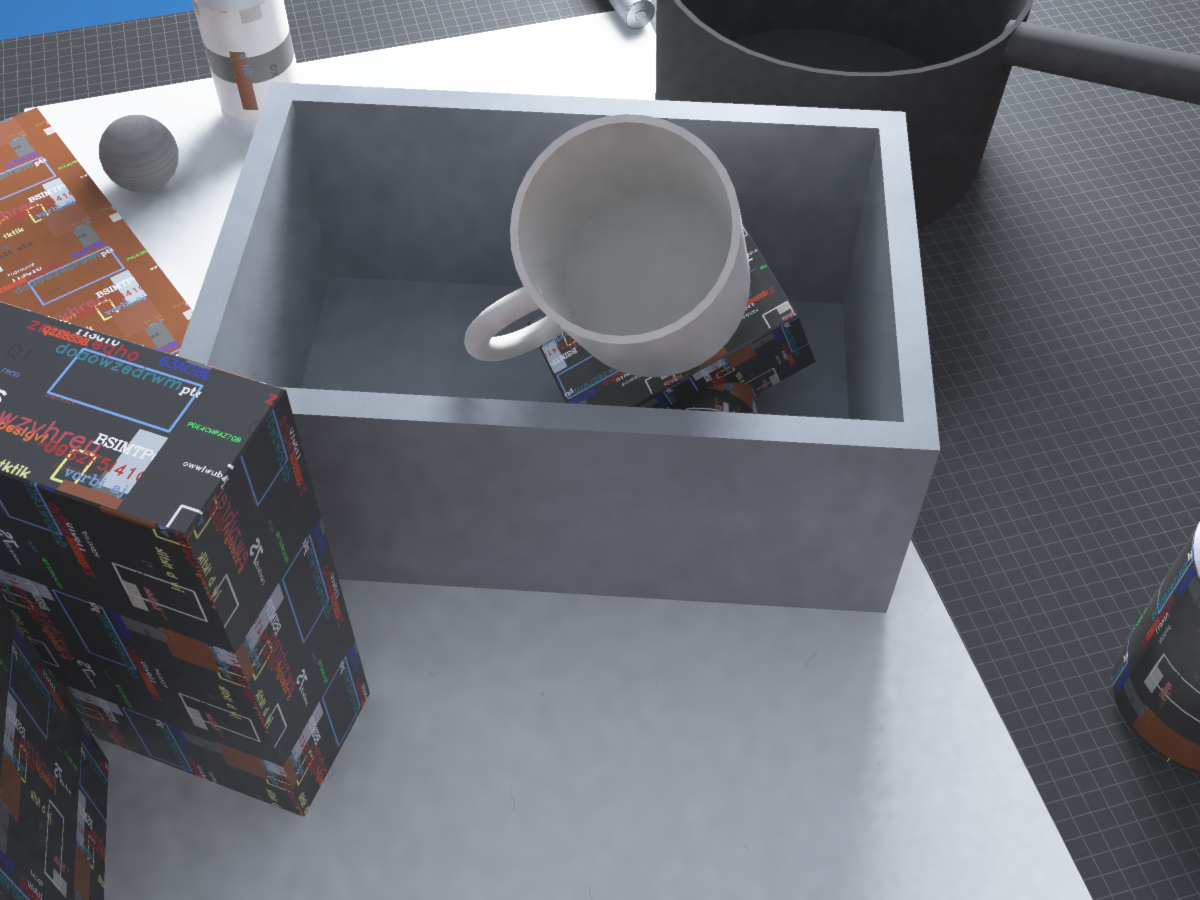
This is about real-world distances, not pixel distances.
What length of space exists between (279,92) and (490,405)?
0.22 metres

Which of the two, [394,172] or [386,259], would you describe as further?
[386,259]

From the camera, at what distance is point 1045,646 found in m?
0.61

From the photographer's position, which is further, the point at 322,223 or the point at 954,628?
the point at 322,223

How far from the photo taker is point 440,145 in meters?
0.66

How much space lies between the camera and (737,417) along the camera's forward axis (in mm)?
529

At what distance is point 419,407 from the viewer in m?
0.53

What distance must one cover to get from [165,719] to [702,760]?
216mm

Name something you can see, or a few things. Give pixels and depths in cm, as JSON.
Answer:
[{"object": "ball", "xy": [138, 153], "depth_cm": 75.0}, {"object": "box", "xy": [173, 559], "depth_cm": 40.9}]

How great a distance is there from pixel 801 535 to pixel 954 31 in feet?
1.31

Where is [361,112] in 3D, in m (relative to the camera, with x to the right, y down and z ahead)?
(-0.113, -0.159, 0.648)

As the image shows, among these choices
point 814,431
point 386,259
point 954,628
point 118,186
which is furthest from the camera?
point 118,186

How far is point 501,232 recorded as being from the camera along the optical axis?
27.67 inches

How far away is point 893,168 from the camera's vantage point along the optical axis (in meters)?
0.62

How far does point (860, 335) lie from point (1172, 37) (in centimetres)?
38.9

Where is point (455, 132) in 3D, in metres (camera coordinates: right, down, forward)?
(-0.069, -0.151, 0.653)

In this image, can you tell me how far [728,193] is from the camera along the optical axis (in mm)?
498

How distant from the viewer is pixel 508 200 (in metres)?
0.69
